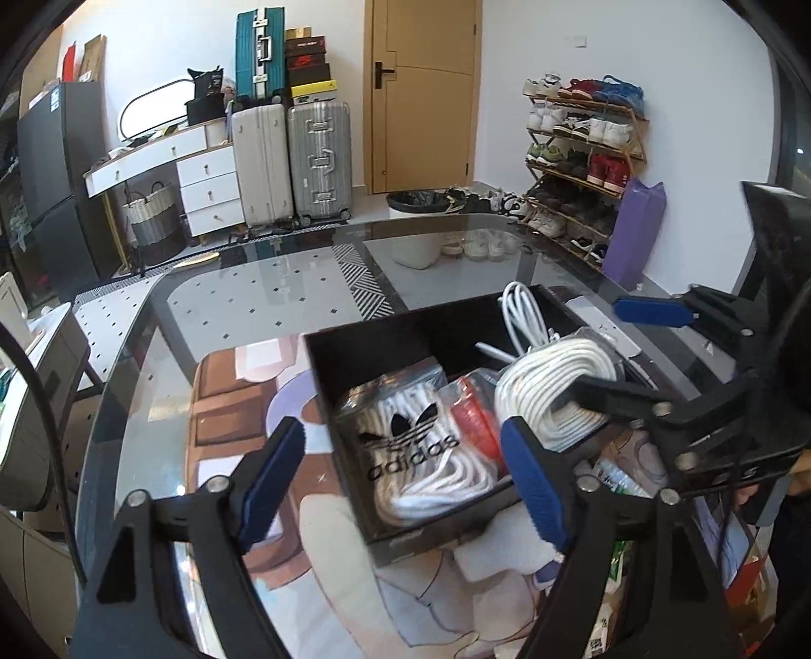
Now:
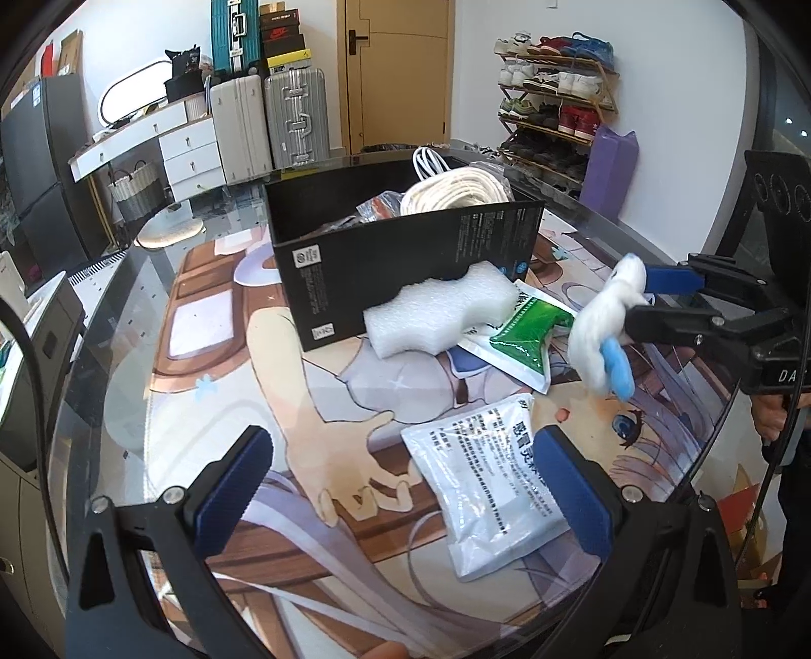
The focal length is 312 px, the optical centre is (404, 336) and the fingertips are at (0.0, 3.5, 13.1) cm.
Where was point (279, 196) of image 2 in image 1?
[328, 345]
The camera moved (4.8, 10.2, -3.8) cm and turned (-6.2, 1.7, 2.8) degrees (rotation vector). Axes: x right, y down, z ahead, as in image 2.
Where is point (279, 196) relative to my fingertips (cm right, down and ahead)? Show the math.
In image 1: (328, 345)
Lens distortion: too large to triangulate
Estimated depth ≈ 21.4 cm
Right of the camera ≈ -9.9 cm
Down from the camera ≈ -11.1 cm
Offset = (right, down, depth) - fingertips = (-9.9, -11.1, 21.4) - (0.0, 3.5, 13.1) = (-9.9, -14.6, 8.3) cm
Between the fingers? no
